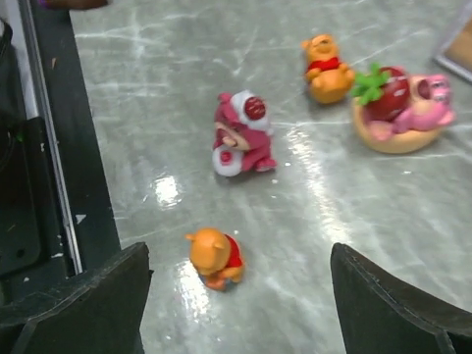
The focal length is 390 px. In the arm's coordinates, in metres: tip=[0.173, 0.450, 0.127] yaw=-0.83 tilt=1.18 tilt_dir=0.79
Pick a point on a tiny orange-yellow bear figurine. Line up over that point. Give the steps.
Tiny orange-yellow bear figurine: at (216, 253)
Where the gripper would land: (265, 281)
Offset right in the picture: about -0.023 m
Offset up in the picture: about 0.012 m
Picture right, in the arm's axes = (cos(yaw), sin(yaw)) = (cos(-0.83), sin(-0.83)) = (0.675, -0.738)
Picture up, in the arm's axes = (-sin(yaw), cos(yaw)) = (0.738, 0.675)
Move = offset right * picture right + offset up * picture up = -0.023 * (0.675, -0.738) + 0.012 * (0.738, 0.675) = (-0.007, 0.025) m
Target = tip + move = (0.173, 0.450) + (-0.007, 0.025) = (0.166, 0.475) m
Distance to move = sqrt((-0.007)^2 + 0.025^2) = 0.026 m
Already lined up (within 0.02 m)? 0.026 >= 0.02, so no
